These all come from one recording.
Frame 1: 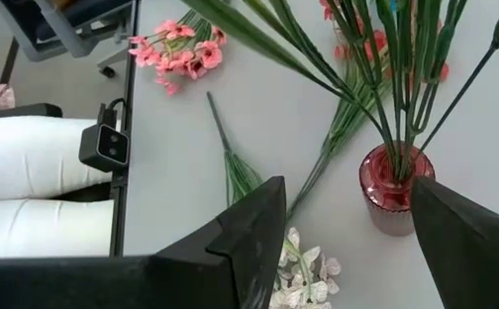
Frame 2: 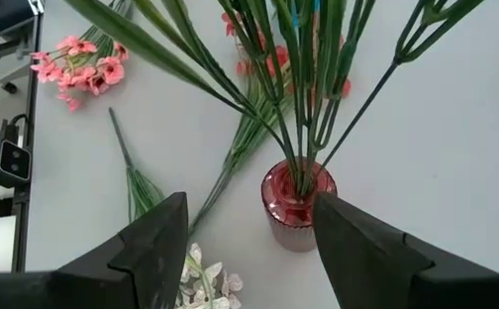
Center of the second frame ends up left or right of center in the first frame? Right
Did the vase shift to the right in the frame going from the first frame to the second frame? No
